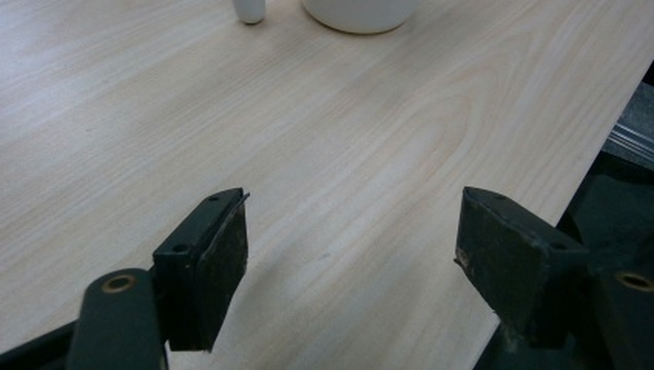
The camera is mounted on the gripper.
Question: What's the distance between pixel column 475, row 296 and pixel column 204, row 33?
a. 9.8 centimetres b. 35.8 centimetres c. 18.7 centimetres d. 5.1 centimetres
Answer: c. 18.7 centimetres

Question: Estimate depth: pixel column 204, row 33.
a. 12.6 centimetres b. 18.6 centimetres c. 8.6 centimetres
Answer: b. 18.6 centimetres

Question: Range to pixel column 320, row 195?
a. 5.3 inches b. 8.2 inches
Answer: a. 5.3 inches

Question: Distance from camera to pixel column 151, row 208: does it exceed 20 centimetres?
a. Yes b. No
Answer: b. No

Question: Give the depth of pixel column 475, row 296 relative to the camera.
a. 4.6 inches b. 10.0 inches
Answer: a. 4.6 inches

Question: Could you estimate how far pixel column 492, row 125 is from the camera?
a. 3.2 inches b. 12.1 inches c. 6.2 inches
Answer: c. 6.2 inches

